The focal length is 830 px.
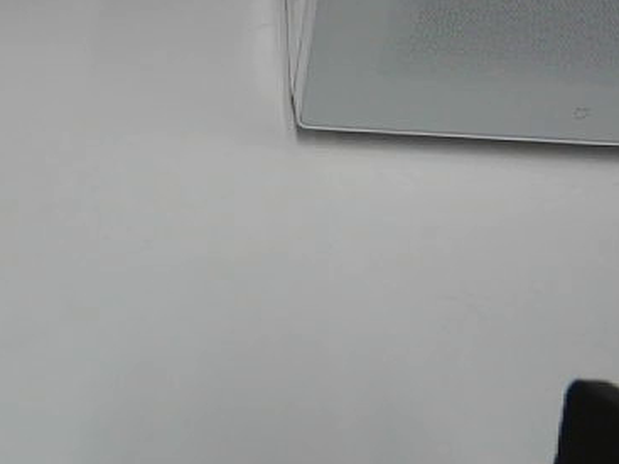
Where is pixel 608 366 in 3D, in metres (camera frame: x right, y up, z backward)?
(0.147, -0.067, -0.431)

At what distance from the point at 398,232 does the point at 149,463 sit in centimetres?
19.2

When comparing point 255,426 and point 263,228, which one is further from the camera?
point 263,228

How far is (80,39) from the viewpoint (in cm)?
57.0

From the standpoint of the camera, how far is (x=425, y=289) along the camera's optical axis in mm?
450

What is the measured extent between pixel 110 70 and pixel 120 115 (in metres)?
0.048

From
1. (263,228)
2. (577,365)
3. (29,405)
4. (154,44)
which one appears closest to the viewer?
(29,405)

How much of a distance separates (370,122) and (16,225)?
21.4 centimetres

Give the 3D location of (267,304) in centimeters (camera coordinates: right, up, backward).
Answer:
(-2.2, -3.8, -43.5)

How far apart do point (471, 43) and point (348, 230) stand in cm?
12.1

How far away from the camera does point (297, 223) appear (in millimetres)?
475

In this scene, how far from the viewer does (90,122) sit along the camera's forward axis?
1.690 ft

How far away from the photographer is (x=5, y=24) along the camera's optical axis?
1.877ft

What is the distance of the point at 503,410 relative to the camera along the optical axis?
0.407m

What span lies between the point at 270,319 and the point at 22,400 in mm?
128

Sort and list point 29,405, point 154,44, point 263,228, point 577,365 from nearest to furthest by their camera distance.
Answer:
1. point 29,405
2. point 577,365
3. point 263,228
4. point 154,44

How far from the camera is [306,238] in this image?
1.536 ft

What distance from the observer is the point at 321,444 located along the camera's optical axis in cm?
38.6

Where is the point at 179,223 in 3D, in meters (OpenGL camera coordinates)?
(-0.073, 0.005, -0.466)

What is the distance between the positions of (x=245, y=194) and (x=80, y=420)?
6.62 inches

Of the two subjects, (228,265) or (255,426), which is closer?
(255,426)

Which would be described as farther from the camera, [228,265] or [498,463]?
[228,265]

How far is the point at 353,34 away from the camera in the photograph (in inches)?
17.61
